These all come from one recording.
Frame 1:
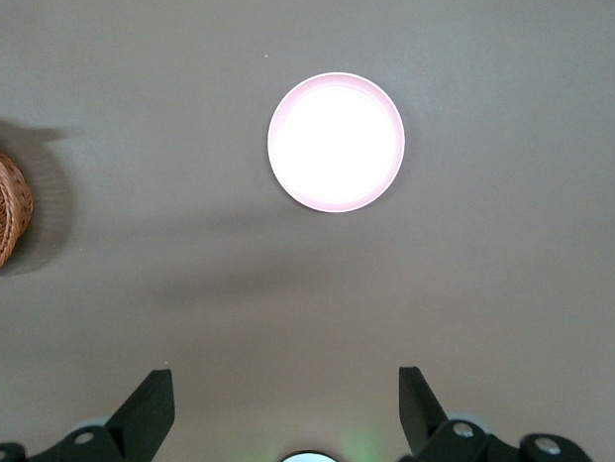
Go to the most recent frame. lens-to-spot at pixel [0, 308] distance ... 65.1 cm
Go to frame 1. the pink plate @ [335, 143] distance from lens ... 56.1 cm
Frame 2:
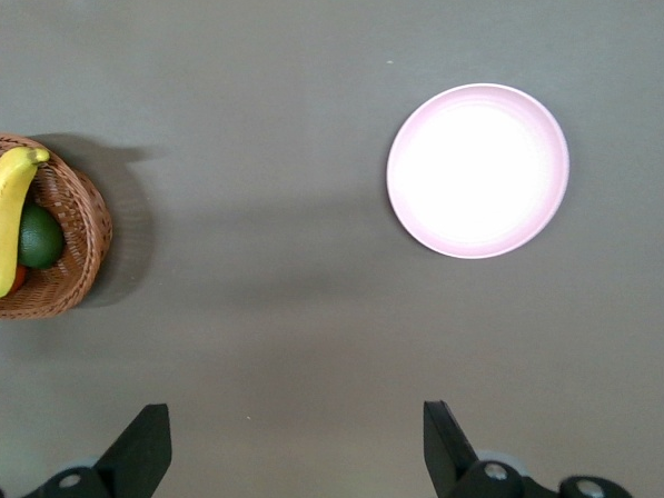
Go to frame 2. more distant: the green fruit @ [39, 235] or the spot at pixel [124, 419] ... The spot at pixel [124, 419]
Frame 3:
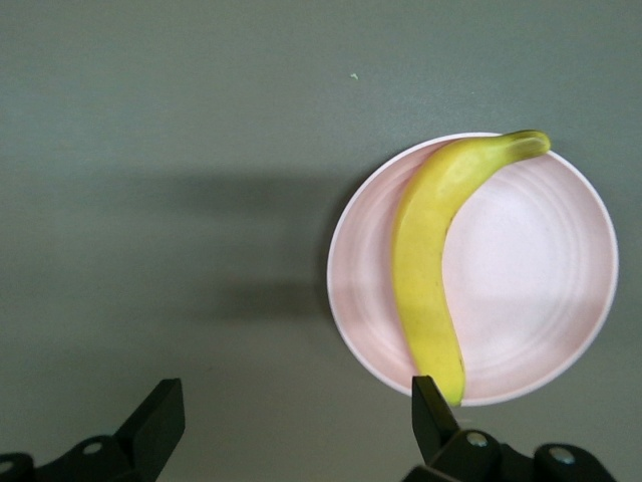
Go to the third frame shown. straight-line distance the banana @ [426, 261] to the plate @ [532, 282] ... 9.0 cm
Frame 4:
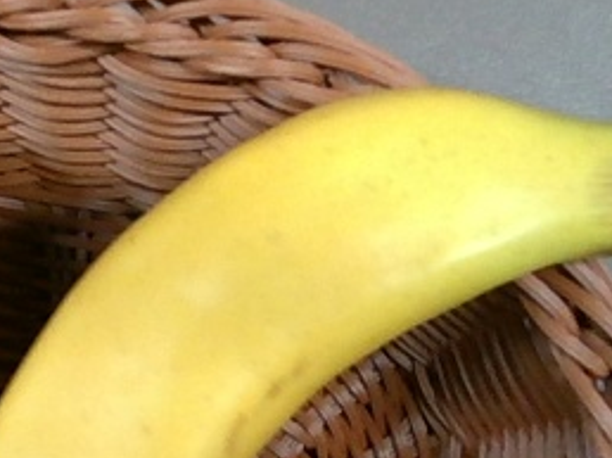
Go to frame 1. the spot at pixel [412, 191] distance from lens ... 58.0 cm
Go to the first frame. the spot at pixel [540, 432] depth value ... 66.1 cm
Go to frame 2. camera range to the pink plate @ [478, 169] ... 49.9 cm
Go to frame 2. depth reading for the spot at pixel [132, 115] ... 55.6 cm
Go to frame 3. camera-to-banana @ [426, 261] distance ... 25.3 cm
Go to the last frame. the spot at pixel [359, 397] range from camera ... 20.9 cm
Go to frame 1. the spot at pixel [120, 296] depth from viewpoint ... 63.7 cm
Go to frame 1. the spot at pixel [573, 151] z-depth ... 55.8 cm
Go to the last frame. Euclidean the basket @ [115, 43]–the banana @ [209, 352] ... 6.5 cm
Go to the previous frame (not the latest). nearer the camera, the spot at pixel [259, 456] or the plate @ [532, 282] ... The plate @ [532, 282]
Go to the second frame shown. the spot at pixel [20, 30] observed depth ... 55.3 cm
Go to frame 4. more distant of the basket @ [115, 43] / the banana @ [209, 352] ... The basket
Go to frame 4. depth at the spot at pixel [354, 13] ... 22.6 cm
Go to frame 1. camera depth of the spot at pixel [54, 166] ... 59.5 cm
